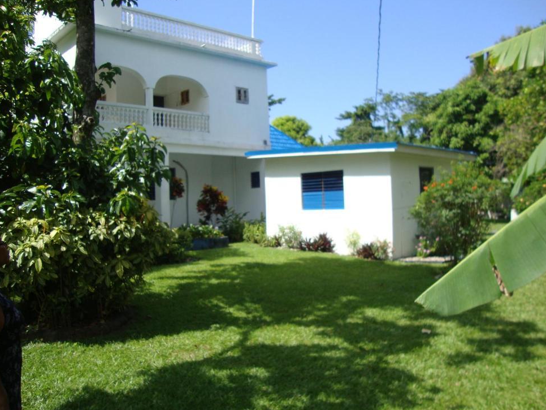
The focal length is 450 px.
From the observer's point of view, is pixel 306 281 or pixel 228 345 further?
pixel 306 281

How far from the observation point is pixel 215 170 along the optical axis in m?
18.7

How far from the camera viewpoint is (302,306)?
23.2 feet

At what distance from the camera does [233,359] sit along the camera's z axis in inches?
193

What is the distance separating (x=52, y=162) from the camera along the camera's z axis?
5.55 m

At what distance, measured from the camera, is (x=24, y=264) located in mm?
4634

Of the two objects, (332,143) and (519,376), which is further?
(332,143)

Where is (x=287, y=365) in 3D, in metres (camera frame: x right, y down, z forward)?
(0.15, 1.69, 4.73)

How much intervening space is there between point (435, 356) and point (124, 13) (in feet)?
43.0

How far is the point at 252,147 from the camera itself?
16742 millimetres

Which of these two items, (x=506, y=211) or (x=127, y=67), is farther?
(x=506, y=211)

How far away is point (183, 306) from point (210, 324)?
1025mm

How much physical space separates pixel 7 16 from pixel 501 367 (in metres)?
6.69

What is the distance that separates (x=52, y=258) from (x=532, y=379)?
201 inches

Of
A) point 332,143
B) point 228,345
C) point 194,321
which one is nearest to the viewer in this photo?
point 228,345

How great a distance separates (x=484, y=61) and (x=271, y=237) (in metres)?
11.0

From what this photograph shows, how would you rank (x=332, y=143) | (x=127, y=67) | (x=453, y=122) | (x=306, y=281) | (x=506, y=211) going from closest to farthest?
(x=306, y=281), (x=127, y=67), (x=506, y=211), (x=453, y=122), (x=332, y=143)

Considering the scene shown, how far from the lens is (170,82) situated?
17165 mm

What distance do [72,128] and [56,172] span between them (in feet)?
2.36

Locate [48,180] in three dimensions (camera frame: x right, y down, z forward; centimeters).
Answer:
(-278, -31, 555)

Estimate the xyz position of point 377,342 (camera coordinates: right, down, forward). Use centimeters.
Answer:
(126, 166, 545)

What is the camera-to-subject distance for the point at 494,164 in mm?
25220

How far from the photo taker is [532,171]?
3.16m
